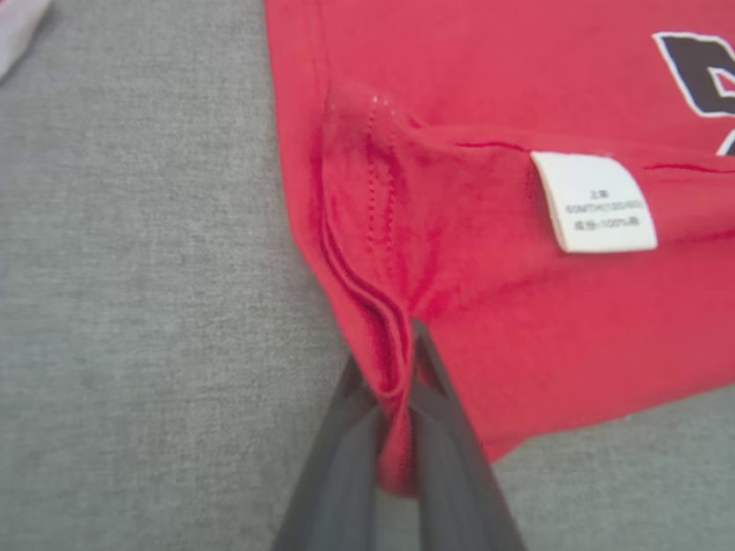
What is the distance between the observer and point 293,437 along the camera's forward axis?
96mm

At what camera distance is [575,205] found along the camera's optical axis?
4.14 inches

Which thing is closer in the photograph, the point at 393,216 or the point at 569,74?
the point at 393,216

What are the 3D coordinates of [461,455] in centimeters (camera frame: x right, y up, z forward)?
(1.4, -2.7, 6.5)

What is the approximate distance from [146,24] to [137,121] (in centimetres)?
3.6

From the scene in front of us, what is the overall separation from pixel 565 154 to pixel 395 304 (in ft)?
0.211

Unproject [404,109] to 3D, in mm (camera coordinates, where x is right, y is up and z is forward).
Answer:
(10, 44, 115)

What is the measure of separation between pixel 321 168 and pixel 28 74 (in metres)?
0.083

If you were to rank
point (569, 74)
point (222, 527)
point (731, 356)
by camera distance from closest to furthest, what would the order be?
point (222, 527) < point (731, 356) < point (569, 74)

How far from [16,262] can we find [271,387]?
0.208 ft

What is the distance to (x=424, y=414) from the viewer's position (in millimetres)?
75

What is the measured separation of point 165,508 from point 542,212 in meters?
0.109

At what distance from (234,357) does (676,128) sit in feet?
0.490

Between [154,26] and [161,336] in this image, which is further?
[154,26]

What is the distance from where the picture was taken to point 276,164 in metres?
0.116

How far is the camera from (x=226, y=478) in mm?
93

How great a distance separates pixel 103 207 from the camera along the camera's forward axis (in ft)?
0.352

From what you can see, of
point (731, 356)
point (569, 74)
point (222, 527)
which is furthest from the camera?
point (569, 74)

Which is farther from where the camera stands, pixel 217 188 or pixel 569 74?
pixel 569 74

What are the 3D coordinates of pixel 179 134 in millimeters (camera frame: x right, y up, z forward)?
(-49, 36, 116)

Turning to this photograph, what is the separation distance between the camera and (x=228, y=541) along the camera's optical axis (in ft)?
0.294

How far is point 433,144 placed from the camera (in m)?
0.108

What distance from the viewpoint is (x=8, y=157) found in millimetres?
109
